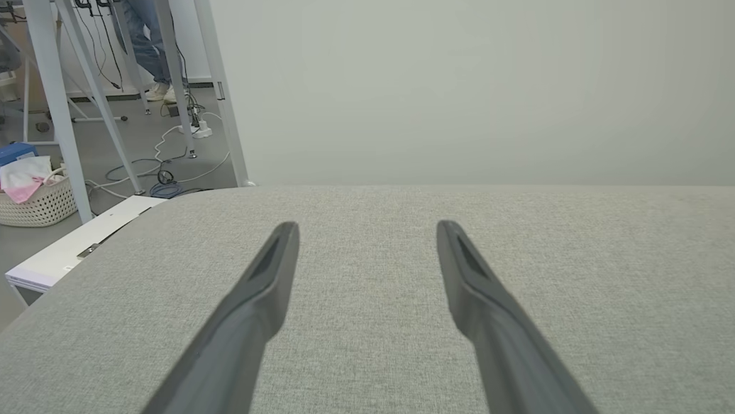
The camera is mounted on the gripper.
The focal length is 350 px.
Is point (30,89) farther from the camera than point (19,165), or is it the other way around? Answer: Point (30,89).
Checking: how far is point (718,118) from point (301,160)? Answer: About 778 mm.
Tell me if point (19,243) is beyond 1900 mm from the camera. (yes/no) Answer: No.
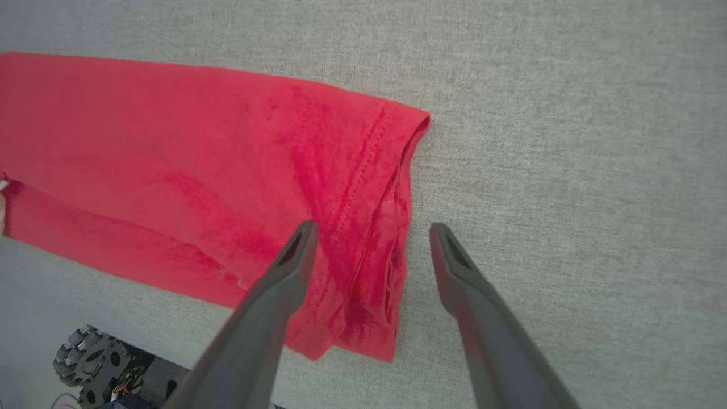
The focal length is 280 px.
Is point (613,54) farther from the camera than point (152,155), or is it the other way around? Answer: Point (152,155).
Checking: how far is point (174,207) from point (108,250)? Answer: About 69 mm.
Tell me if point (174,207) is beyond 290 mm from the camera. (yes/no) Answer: No.
